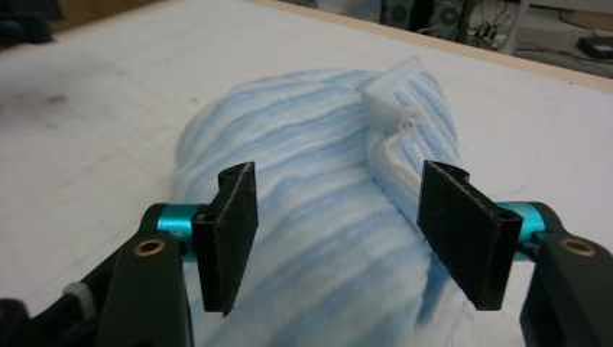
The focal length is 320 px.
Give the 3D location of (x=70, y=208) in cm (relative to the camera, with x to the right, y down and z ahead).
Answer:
(-17.2, 2.6, 22.8)

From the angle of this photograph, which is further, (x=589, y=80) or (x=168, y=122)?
(x=589, y=80)

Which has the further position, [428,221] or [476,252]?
[428,221]

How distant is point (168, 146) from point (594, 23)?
8.234 feet

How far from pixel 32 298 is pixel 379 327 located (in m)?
0.196

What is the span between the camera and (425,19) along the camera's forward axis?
156.0cm

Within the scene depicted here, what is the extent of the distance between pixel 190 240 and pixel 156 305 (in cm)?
2.3

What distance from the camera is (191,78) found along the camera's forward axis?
35.6 cm

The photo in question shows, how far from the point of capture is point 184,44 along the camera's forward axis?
0.427 m

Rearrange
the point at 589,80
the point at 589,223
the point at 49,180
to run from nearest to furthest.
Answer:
the point at 589,223
the point at 49,180
the point at 589,80

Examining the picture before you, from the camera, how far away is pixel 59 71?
1.276ft

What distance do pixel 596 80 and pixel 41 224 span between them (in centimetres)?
52.5

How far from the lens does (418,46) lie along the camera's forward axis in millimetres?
386

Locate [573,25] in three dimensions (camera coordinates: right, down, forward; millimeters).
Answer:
(1636, -905, 1915)

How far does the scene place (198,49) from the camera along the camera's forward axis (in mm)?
412

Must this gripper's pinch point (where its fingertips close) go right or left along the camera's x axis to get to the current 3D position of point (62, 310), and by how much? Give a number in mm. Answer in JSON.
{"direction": "left", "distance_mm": 55}

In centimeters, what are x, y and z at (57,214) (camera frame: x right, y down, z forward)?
(-17.9, 3.0, 22.4)

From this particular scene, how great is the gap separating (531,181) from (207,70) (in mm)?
339

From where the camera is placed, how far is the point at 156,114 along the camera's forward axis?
0.309m

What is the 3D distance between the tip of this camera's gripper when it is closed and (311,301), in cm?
7.4

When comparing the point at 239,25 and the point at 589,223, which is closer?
the point at 589,223

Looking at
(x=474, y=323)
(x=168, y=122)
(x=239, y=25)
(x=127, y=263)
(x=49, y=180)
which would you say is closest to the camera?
(x=127, y=263)

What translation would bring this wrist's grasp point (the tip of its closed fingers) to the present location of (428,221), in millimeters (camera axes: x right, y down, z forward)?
(29, 9, -15)

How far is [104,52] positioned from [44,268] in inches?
13.27

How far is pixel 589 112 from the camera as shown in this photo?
27.7cm

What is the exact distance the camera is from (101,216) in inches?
8.70

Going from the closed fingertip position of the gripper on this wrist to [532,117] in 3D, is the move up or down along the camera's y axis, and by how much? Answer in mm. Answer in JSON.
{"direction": "up", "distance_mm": 55}
